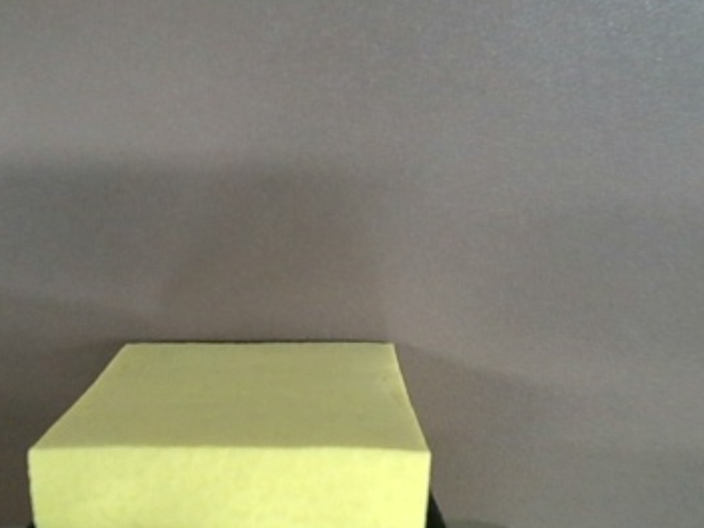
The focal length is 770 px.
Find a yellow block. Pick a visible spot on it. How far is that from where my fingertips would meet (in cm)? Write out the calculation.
Where the fingertips would meet: at (249, 479), depth ≈ 16.4 cm
Yellow block: at (230, 493), depth ≈ 11.3 cm
Ahead = object depth - fingertip depth = 11.3 - 16.4 = -5.1 cm
Right of the fingertips ≈ 0.1 cm
Down from the fingertips ≈ -1.7 cm
Distance = √(ahead² + right² + down²) = √((-5.1)² + 0.1² + (-1.7)²) = 5.4 cm
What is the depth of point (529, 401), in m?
0.173
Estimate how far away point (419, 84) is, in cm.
16.4
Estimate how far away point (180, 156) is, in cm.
17.2
